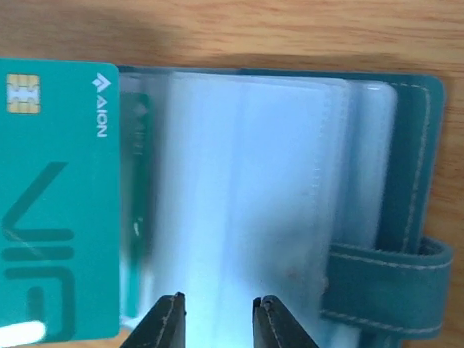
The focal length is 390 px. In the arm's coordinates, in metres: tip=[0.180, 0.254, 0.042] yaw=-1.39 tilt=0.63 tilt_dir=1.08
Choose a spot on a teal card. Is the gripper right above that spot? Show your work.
Teal card: at (24, 222)
Where the gripper would land: (247, 295)
Error right in the picture ≈ -0.057 m
Error up in the picture ≈ 0.020 m
Picture right, in the arm's axes = (cos(yaw), sin(yaw)) = (cos(-1.39), sin(-1.39)) = (0.180, -0.984)
Picture up, in the arm's axes = (-sin(yaw), cos(yaw)) = (0.984, 0.180)
Move = error right × picture right + error up × picture up = -0.057 × (0.180, -0.984) + 0.020 × (0.984, 0.180) = (0.009, 0.060) m
Goal = tip + move = (0.180, 0.254) + (0.009, 0.060) = (0.189, 0.314) m
Distance to move = √(0.009² + 0.060²) = 0.061 m
Lined up (within 0.02 m)? 0.061 ≥ 0.02, so no
